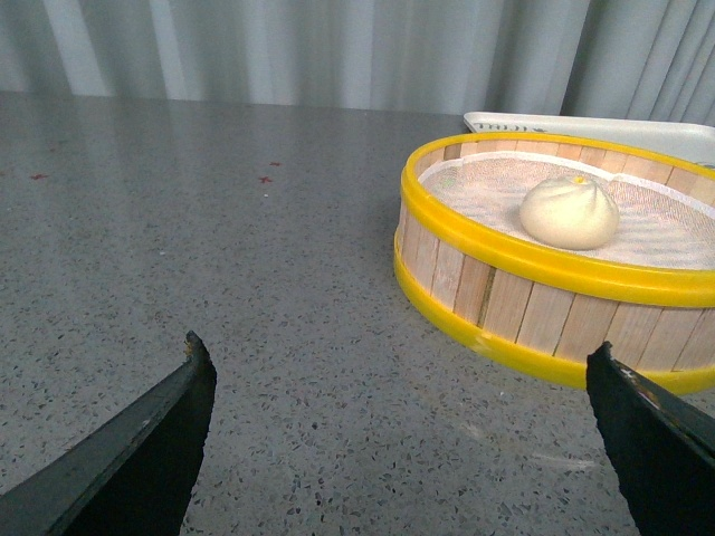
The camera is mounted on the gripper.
Toward which side of the image, left or right, must the steamer basket @ <536, 303> move to be horizontally centred? Answer in JSON. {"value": "left"}
in the picture, is the bun @ <570, 213> down or up relative to the steamer basket @ <536, 303>? Answer in JSON. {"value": "up"}
Please indicate whether the robot's gripper is to the left or right of the bun @ <570, 213> in the image. Answer in JSON. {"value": "left"}
